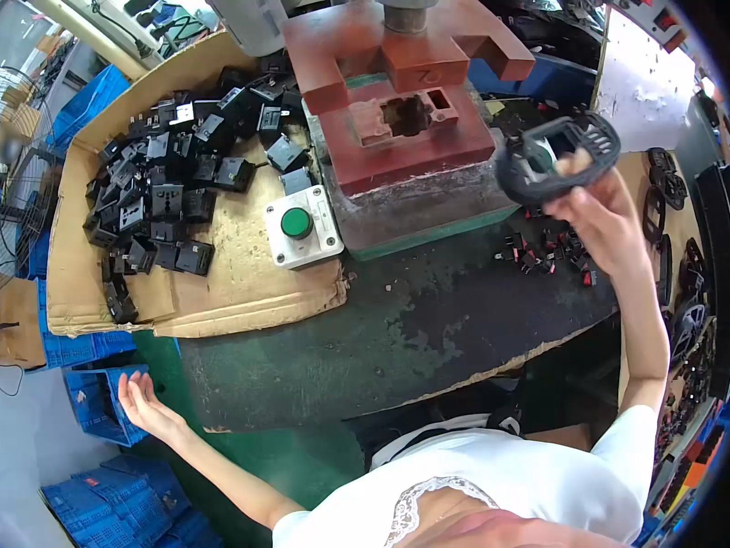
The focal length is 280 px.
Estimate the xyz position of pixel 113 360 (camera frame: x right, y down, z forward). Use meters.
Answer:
(-1.426, 0.517, 1.066)

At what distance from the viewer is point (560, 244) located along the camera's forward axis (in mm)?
279

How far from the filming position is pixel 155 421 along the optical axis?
0.856 ft

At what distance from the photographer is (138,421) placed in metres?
0.25

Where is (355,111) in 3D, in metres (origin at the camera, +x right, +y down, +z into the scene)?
(-0.004, -0.132, 0.201)

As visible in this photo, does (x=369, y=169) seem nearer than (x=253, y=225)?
Yes

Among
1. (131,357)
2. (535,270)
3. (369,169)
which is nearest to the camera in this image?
(369,169)

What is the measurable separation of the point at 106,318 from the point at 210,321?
21.5 cm

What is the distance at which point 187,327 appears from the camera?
0.30 meters

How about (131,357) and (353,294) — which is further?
(131,357)

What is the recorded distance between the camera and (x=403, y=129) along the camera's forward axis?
9.02 inches

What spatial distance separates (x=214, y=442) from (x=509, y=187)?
75.30 inches

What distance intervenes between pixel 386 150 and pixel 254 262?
0.20 metres

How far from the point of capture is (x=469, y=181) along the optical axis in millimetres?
241

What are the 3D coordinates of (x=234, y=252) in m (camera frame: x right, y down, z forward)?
(-0.156, -0.026, 0.311)

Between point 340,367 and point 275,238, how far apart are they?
0.16 metres

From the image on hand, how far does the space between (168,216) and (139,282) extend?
5.13 inches

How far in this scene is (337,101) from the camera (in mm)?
117

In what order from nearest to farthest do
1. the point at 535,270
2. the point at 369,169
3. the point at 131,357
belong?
the point at 369,169
the point at 535,270
the point at 131,357

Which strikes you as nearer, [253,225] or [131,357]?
[253,225]

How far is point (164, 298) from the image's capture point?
305 mm

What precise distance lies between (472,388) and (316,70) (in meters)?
0.46

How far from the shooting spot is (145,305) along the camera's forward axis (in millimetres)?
310
